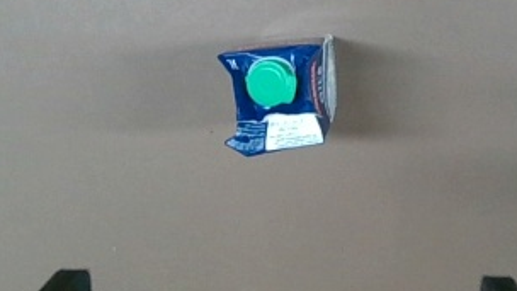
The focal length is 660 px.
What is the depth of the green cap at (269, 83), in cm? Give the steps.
True size ~ 3.3 cm
Edge pixels: (247, 83), (296, 83)
Size in pixels = 296 - 247 = 49 px
Distance from the camera = focal length * true size / size in pixels = 660 * 3.3 / 49 = 44.4 cm
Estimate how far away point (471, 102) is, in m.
0.639
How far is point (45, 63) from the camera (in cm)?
65.0
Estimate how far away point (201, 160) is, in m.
0.653
